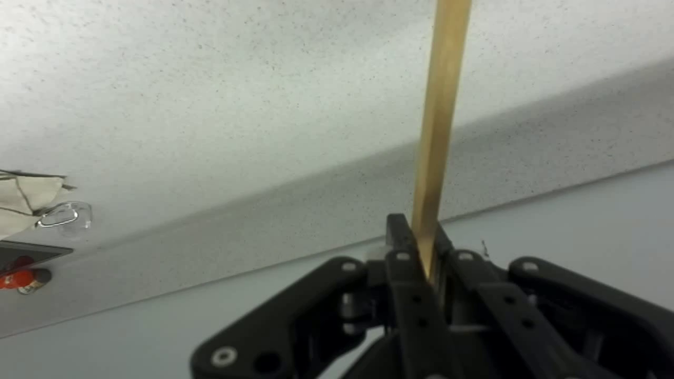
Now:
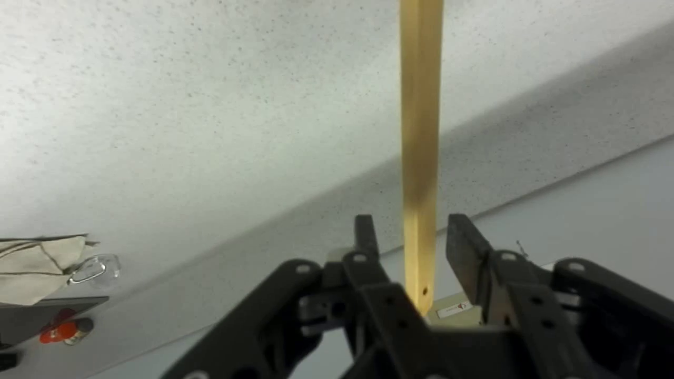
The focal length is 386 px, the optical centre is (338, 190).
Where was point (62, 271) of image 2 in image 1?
[32, 212]
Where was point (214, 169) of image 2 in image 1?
[208, 129]
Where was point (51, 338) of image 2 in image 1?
[5, 284]
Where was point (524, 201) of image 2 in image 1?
[501, 210]
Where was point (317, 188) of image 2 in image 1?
[305, 169]
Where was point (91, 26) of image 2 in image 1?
out of view
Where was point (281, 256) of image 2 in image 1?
[258, 233]
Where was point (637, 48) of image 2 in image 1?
[625, 82]
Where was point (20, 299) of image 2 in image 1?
out of view
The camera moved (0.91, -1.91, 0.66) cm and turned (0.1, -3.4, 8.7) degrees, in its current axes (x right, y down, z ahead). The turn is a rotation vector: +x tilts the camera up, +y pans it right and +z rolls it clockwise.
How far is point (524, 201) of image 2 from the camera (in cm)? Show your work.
Same point in image 1: (501, 210)
Lens distortion: small
With the camera's turn undone = (501, 210) rotated by (-0.1, 3.4, -8.7) degrees = (530, 184)
Shift in y = 184 - 201 = -17 px
Pixels from centre = 184 - 190 = -6 px
Depth = (focal length · move down - pixels from centre · move ahead) / shift = (386 · (-1.91) - (-6) · 0.66) / (-17) = (-737.26 - (-3.96)) / (-17) = -733.3 / (-17) = 43.1 cm
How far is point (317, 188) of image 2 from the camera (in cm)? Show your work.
Same point in image 1: (305, 169)
Lens distortion: small
With the camera's turn undone = (305, 169) rotated by (-0.1, 3.4, -8.7) degrees = (325, 173)
Shift in y = 173 - 188 = -15 px
Pixels from centre = 173 - 190 = -17 px
Depth = (focal length · move down - pixels from centre · move ahead) / shift = (386 · (-1.91) - (-17) · 0.66) / (-15) = (-737.26 - (-11.22)) / (-15) = -726.04 / (-15) = 48.4 cm
